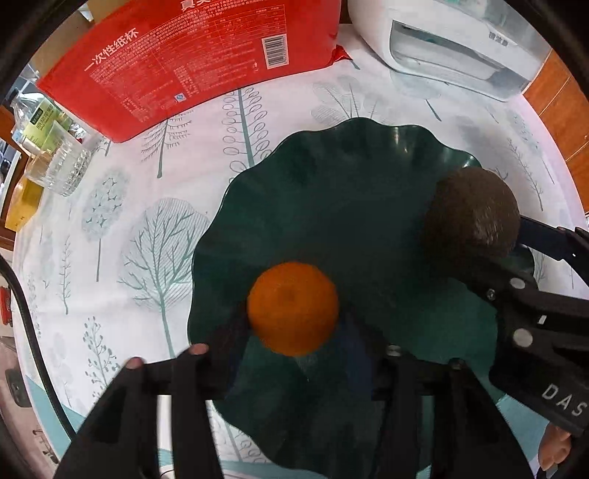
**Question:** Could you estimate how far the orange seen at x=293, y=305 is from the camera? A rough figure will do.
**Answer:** 10 centimetres

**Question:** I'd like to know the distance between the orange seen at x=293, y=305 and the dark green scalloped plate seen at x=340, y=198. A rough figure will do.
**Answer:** 8 centimetres

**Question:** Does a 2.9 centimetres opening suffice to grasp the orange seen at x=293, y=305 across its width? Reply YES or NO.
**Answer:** NO

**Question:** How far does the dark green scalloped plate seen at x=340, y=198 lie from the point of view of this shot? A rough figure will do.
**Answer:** 14 centimetres

